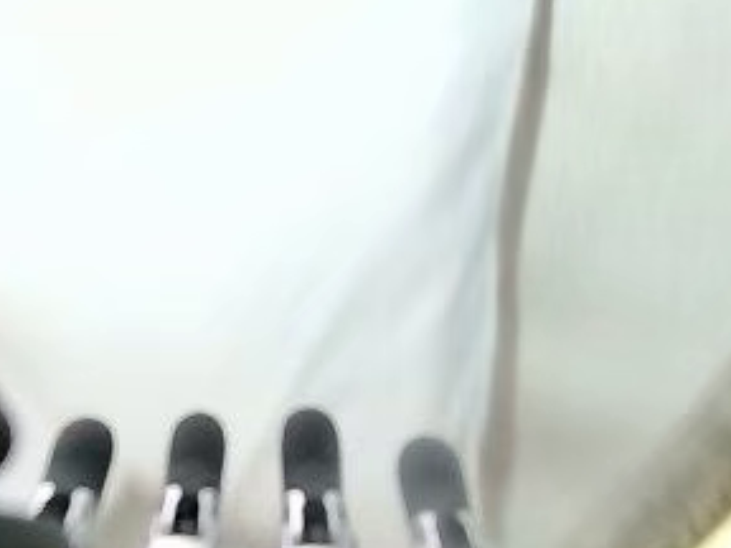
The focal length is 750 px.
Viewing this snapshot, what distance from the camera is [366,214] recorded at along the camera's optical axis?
0.47 m

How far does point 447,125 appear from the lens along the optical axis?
1.554 feet

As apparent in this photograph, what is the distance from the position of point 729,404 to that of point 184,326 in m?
0.34

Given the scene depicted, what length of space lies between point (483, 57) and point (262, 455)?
10.53 inches

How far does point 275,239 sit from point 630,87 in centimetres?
22.6

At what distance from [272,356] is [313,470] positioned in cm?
30.0

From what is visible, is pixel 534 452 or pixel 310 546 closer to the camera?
pixel 310 546

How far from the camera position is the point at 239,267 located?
497mm

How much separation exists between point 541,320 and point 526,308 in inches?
0.47

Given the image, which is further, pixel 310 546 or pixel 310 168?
pixel 310 168

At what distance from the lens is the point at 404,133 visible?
479mm

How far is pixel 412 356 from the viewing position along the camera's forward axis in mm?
450

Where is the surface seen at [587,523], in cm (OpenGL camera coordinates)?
(13.7, -15.7, -49.7)

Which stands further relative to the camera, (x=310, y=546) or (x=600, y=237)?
(x=600, y=237)

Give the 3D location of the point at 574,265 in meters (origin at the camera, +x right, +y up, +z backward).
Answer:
(0.123, 0.004, -0.501)

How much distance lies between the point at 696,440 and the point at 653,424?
32 millimetres

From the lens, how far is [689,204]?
0.50 meters

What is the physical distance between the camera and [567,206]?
1.655 ft

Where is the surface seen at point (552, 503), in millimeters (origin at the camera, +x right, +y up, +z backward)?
(114, -143, -490)

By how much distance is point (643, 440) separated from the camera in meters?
0.49

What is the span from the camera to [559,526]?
49.4 centimetres
